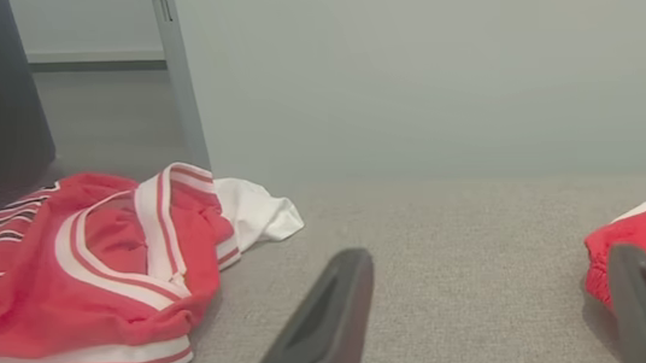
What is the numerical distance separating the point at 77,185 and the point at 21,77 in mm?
1411

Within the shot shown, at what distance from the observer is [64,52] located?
3057 mm

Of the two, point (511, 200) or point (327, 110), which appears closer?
point (511, 200)

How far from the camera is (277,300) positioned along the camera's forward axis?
0.362 metres

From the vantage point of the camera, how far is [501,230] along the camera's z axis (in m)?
0.398

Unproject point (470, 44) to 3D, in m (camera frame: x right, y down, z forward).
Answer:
(0.181, -0.173, 0.738)

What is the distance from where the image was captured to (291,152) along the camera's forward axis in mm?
857

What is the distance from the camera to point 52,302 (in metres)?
0.326

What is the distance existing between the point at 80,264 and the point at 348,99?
495 millimetres

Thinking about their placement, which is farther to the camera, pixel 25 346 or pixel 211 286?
pixel 211 286

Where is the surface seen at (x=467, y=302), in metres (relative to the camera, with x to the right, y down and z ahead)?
(0.078, 0.067, 0.324)

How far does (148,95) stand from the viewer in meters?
2.545

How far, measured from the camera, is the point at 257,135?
0.858 m

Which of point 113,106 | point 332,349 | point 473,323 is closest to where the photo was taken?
point 332,349

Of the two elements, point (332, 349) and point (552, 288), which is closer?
point (332, 349)

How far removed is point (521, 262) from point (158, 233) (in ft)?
0.718

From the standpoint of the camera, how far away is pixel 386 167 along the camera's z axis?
2.729ft

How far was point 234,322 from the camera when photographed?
35.1cm

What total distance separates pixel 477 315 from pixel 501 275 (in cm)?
4.3

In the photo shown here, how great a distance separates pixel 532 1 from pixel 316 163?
357 mm

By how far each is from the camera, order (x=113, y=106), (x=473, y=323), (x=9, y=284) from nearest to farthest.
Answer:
(x=473, y=323) < (x=9, y=284) < (x=113, y=106)

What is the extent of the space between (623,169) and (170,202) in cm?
59.9

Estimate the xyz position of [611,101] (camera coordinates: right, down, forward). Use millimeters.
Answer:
(368, -108, 718)
